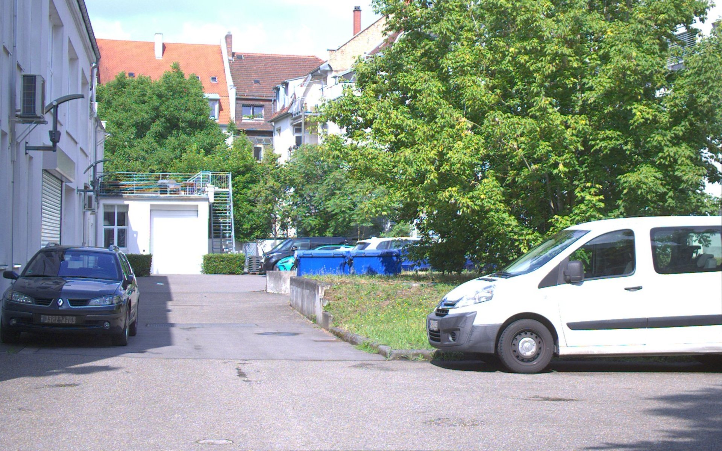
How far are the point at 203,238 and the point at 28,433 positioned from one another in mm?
57820

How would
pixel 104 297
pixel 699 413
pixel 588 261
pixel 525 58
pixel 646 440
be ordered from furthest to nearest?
pixel 525 58 > pixel 104 297 > pixel 588 261 > pixel 699 413 > pixel 646 440

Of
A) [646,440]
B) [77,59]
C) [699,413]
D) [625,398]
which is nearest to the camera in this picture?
[646,440]

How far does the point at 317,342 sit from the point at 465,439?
1149cm

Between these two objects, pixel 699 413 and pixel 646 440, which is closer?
pixel 646 440

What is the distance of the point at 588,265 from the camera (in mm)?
15769

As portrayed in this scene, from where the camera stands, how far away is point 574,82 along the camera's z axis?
2316cm

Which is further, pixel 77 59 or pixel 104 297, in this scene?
pixel 77 59

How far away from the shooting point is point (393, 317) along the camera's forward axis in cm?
2277

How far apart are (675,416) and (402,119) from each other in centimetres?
1534

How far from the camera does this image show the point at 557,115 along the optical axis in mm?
23037

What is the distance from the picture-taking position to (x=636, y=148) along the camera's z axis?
23301 millimetres

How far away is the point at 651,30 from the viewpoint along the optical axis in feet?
75.0

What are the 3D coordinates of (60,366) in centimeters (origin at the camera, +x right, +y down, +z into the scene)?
(-360, 175, 1557)

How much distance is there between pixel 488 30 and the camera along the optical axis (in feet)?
97.3

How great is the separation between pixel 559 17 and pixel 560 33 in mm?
1028

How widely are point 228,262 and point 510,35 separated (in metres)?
39.8

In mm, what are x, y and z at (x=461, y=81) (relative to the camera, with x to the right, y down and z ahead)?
(2060, -2763, 25642)

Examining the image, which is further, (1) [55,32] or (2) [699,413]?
(1) [55,32]

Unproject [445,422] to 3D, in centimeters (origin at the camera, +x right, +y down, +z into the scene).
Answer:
(70, 160, 1032)

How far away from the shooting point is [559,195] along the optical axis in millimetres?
24847

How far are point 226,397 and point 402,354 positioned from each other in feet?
18.4

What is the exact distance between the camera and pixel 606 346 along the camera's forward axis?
51.8ft
